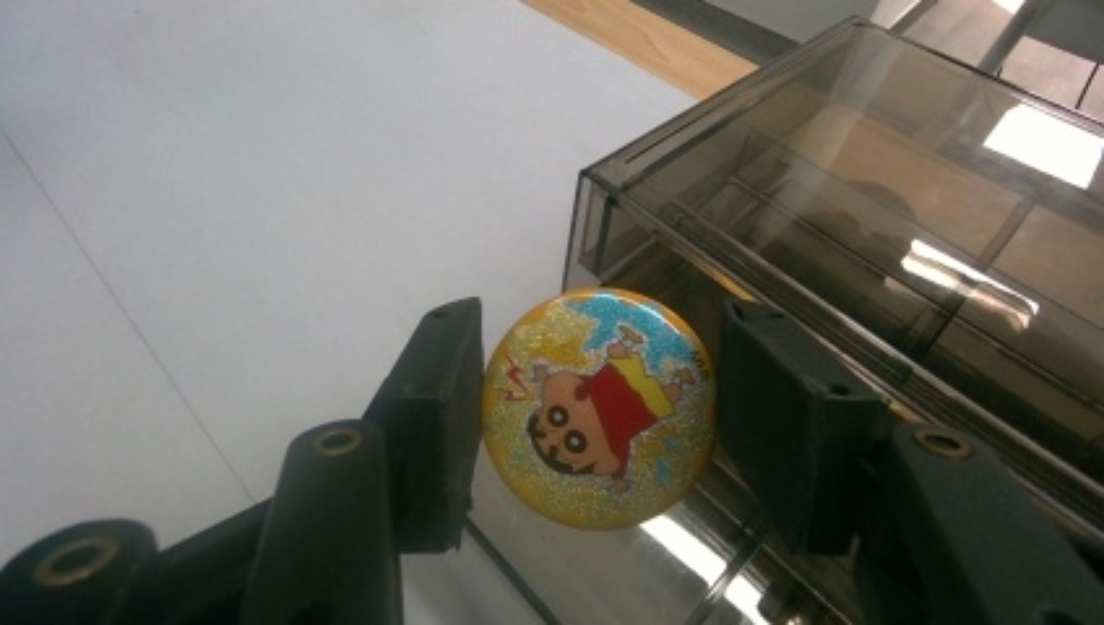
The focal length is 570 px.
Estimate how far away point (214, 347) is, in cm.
21.6
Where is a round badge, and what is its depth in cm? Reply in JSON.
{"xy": [600, 373], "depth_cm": 8.5}
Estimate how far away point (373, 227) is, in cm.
25.9
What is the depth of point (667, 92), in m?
0.34
